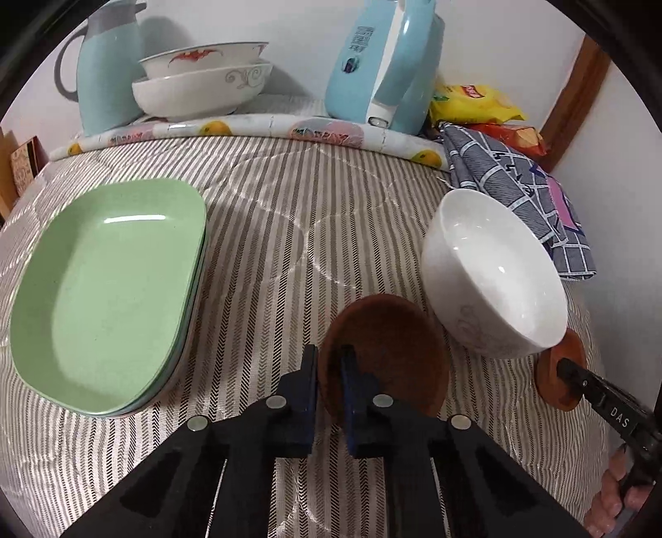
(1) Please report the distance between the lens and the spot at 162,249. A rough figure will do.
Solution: 13 centimeters.
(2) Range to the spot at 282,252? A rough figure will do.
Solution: 17 centimeters.
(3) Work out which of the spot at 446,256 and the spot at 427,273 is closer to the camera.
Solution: The spot at 446,256.
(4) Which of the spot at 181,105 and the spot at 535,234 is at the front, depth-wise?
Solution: The spot at 535,234.
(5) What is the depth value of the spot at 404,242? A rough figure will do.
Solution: 19 centimeters.
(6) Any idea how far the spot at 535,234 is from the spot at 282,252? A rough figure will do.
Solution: 21 centimeters.
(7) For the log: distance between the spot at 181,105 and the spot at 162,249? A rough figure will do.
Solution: 20 centimeters.
